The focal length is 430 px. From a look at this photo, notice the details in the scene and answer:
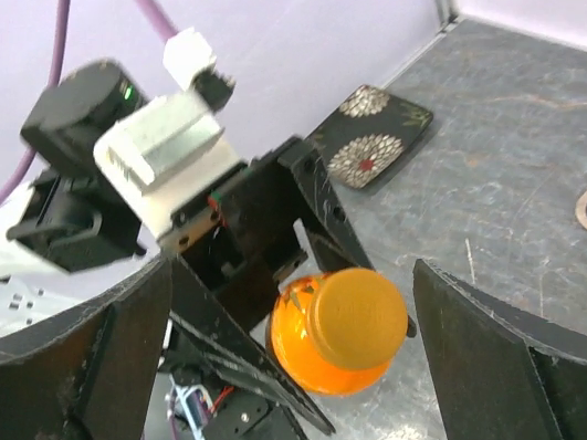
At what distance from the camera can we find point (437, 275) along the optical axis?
0.410 ft

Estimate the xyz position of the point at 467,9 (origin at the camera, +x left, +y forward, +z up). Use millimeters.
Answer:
(-351, 853, 426)

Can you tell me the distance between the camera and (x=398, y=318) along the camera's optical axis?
17.6 centimetres

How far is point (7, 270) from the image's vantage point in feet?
1.14

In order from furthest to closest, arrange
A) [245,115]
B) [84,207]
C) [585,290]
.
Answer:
[245,115] → [585,290] → [84,207]

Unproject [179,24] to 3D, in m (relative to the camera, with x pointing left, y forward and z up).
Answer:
(0.174, 0.652, 0.298)

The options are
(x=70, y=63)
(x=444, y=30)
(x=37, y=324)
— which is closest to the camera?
(x=37, y=324)

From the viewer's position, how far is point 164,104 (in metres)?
0.17

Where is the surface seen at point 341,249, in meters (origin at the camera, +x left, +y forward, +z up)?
(-0.026, 0.238, -0.016)

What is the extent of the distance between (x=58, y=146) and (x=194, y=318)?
0.13 meters

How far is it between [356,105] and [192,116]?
2.246ft

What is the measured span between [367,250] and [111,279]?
49.0 centimetres

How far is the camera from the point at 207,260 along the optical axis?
229 millimetres

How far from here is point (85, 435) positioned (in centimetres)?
9.0

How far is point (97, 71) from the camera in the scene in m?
0.24

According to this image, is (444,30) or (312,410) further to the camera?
(444,30)

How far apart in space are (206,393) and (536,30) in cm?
81.3

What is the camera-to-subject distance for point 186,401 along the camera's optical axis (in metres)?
0.65

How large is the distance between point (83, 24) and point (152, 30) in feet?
0.31

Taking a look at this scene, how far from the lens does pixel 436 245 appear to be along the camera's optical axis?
60.9cm

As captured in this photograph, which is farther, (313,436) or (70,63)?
(70,63)

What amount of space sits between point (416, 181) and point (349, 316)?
0.55 meters
